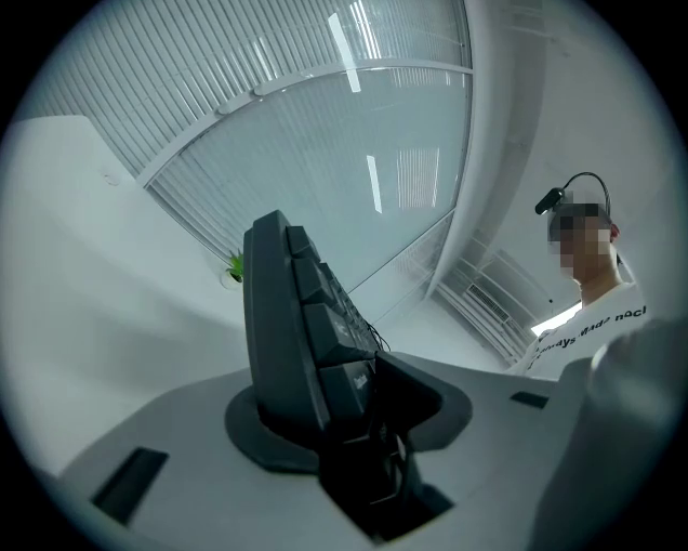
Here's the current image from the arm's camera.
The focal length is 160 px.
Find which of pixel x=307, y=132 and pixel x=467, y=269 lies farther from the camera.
Pixel x=467, y=269.
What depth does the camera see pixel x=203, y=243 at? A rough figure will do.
Around 407 mm.
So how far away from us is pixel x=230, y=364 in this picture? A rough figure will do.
Around 274 mm.
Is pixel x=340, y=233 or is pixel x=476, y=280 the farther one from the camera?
Pixel x=476, y=280.
